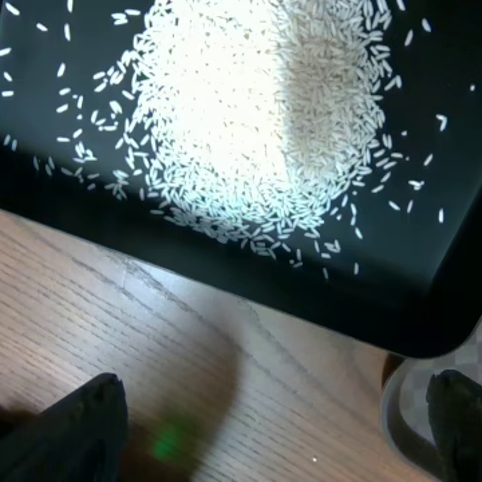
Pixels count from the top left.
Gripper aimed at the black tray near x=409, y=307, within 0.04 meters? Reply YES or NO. NO.
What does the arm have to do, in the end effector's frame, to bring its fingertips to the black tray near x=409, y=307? 0.074 meters right, then 0.064 meters down, then 0.126 meters forward.
